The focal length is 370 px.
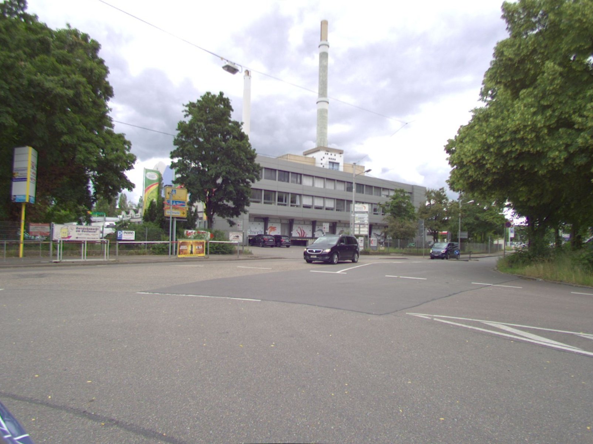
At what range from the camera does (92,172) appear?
72.5 feet

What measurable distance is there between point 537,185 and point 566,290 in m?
8.58

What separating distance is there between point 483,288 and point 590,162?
302 inches

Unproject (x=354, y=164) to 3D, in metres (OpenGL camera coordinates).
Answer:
(5.86, 5.67, -37.83)

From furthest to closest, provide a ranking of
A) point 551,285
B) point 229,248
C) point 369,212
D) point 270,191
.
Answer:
point 270,191 > point 369,212 > point 229,248 > point 551,285

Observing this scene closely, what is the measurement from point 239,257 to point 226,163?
20.5 feet

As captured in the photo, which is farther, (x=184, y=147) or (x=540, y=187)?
(x=184, y=147)

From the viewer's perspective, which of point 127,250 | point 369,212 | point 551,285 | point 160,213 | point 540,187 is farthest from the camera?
point 369,212

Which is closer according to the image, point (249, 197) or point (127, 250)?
point (127, 250)

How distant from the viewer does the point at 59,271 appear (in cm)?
1225

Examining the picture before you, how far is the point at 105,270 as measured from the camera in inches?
513

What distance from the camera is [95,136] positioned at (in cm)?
1921

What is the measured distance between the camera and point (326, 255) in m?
19.3

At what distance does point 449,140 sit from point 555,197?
307 inches

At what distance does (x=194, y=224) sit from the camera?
2526 cm

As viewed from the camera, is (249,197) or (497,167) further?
(249,197)

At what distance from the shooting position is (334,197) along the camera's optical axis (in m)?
61.5

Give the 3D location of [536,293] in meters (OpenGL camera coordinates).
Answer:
(6.76, -1.96, -10.70)

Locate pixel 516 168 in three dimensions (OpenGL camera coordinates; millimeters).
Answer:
(10292, 2446, -17708)

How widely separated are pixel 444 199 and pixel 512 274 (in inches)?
1614

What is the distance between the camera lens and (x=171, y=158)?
26.9 meters

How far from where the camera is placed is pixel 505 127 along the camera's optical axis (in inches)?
600

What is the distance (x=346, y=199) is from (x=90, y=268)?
5233 cm
